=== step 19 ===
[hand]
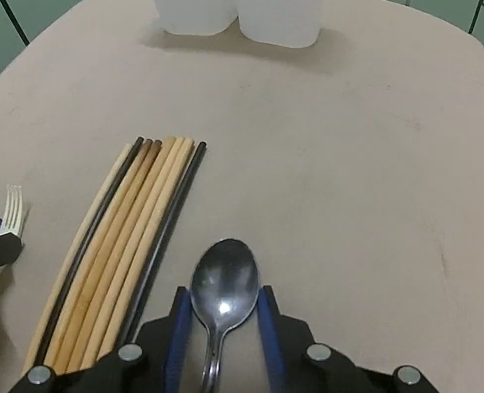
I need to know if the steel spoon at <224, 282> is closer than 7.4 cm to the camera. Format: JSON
{"answer": false}

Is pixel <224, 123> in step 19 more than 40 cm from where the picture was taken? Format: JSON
{"answer": false}

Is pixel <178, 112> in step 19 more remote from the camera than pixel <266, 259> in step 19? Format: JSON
{"answer": true}

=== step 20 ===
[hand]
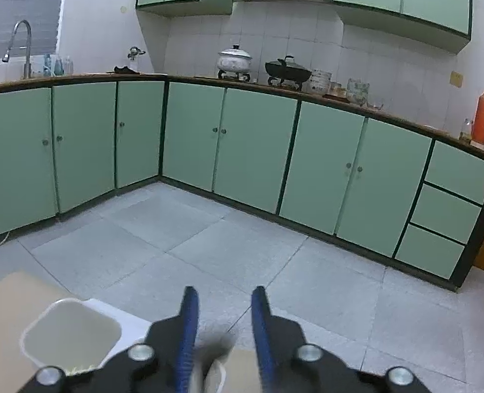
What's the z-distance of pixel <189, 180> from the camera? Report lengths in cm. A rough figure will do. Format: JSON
{"answer_cm": 207}

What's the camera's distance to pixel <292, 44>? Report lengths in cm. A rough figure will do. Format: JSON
{"answer_cm": 199}

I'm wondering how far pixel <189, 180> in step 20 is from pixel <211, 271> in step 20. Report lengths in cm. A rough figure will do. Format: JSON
{"answer_cm": 91}

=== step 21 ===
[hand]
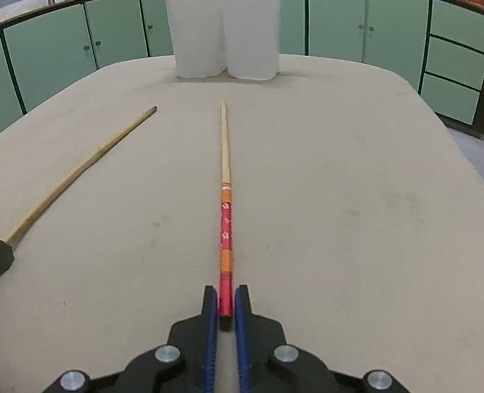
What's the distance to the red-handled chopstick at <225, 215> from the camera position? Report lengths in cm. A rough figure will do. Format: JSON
{"answer_cm": 16}

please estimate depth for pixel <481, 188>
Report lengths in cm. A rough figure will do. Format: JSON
{"answer_cm": 19}

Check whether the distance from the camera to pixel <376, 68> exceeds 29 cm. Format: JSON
{"answer": true}

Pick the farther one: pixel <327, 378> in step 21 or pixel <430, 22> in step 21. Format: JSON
{"answer": "pixel <430, 22> in step 21"}

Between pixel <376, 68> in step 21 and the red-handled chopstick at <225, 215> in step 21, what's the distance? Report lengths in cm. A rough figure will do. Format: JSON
{"answer_cm": 45}

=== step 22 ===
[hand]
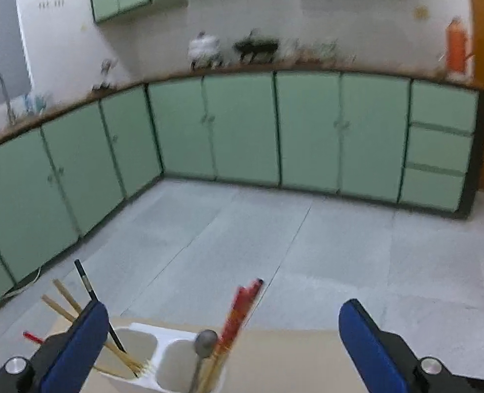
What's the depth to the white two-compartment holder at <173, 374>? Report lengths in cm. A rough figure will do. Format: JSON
{"answer_cm": 29}

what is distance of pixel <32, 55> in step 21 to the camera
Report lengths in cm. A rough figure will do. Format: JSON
{"answer_cm": 113}

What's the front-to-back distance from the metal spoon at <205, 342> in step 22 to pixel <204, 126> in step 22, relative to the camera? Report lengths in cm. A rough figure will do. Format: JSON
{"answer_cm": 163}

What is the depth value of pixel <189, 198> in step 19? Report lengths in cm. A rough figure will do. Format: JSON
{"answer_cm": 16}

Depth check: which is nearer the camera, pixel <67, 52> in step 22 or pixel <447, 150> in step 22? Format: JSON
{"answer": "pixel <447, 150> in step 22"}

